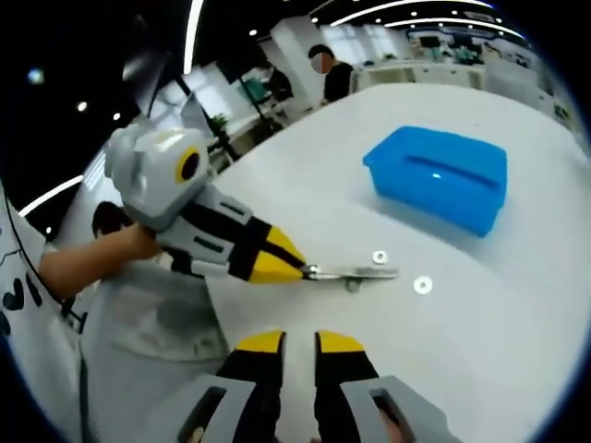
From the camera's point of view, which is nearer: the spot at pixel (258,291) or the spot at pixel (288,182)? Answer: The spot at pixel (258,291).
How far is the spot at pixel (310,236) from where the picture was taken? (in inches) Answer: Roughly 9.9 inches.
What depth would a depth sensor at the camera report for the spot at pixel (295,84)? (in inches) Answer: Roughly 129.5 inches.
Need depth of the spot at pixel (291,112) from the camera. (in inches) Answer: Roughly 80.1 inches.
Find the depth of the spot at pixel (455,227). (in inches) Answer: Roughly 6.3 inches.
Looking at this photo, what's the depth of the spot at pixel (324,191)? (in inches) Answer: Roughly 11.9 inches.
